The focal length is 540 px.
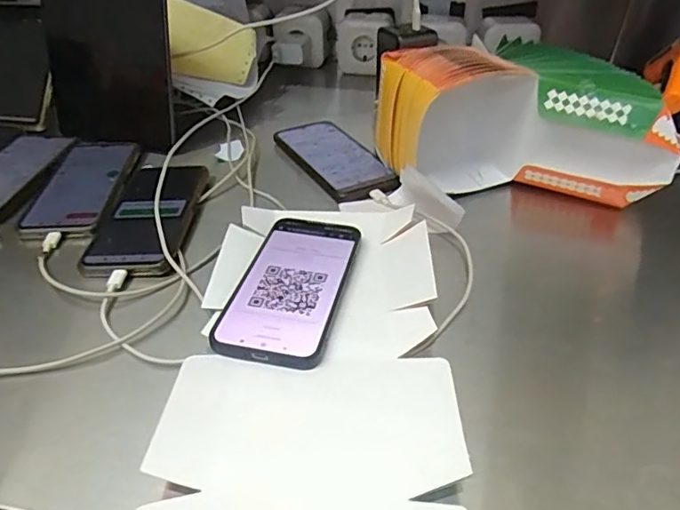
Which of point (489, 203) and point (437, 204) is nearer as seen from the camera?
point (437, 204)

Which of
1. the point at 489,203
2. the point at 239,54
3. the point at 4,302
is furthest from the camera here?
the point at 239,54

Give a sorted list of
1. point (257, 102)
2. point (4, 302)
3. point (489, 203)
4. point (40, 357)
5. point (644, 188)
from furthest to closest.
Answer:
point (257, 102) → point (489, 203) → point (644, 188) → point (4, 302) → point (40, 357)

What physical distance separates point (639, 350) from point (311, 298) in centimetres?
45.8

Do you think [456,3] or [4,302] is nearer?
[4,302]

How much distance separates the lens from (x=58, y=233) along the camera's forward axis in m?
0.499

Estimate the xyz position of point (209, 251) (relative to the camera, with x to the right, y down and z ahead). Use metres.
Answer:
(-0.117, -0.004, 0.484)

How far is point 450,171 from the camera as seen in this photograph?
59.9 centimetres

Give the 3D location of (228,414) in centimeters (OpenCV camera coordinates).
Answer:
(-6.7, 9.7, 32.9)

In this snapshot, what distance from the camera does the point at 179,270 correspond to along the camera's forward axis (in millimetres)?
451

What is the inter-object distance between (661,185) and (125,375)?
1.564ft

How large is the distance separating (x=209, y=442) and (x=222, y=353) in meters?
0.072

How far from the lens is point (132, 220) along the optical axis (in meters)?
0.504

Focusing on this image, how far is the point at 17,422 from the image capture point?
13.57 inches

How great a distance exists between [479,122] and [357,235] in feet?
0.644

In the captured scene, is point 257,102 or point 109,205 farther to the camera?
point 257,102

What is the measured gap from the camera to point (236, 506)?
0.279m

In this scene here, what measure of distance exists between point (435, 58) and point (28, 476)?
0.452 meters

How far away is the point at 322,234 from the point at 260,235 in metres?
0.054

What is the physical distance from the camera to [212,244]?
1.612 feet

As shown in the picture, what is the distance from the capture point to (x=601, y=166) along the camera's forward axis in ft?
1.652

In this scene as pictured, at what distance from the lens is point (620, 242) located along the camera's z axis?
537 millimetres

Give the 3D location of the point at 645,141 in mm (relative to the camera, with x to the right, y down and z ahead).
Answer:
(268, -99, 474)
